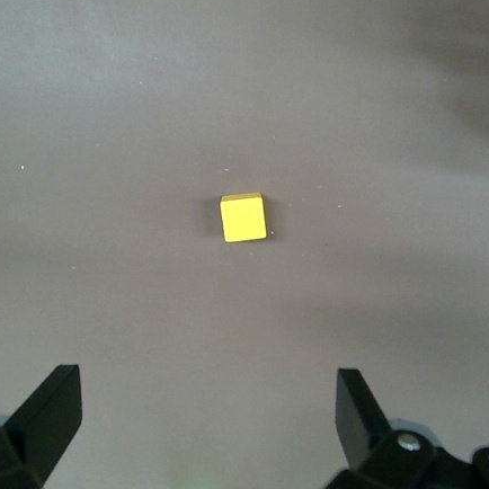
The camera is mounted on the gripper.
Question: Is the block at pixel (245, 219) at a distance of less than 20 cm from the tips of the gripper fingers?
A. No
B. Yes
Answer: A. No

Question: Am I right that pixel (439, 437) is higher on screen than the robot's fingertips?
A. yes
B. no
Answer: B. no

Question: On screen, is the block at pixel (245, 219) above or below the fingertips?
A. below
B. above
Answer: B. above

